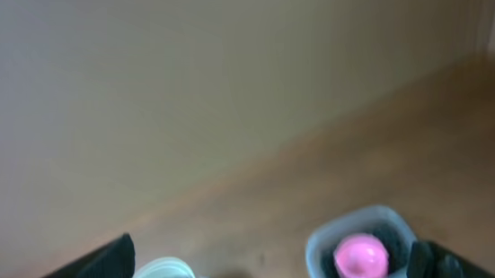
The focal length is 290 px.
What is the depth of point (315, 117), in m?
0.706
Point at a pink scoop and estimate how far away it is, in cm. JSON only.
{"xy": [362, 263], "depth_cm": 44.3}
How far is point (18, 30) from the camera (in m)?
0.437
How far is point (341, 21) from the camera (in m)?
0.559
